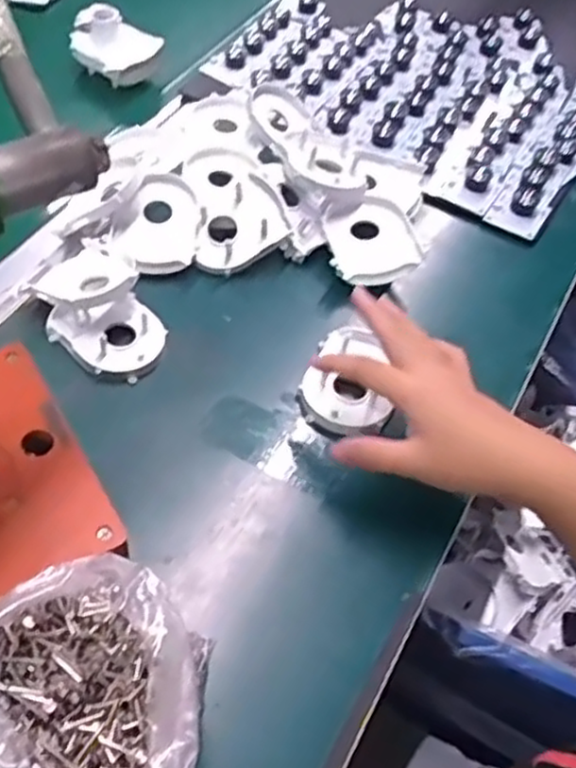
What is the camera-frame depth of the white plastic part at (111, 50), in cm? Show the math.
Edge pixels: (74, 20), (154, 71)
Physical span across the line of sight ~ 9.2 cm
Apparent span = sqrt((154 - 74)**2 + (71 - 20)**2) = 95 px
Focal length ~ 740 px
Depth = focal length * physical span / apparent span = 740 * 9.2 / 95 = 71.7 cm
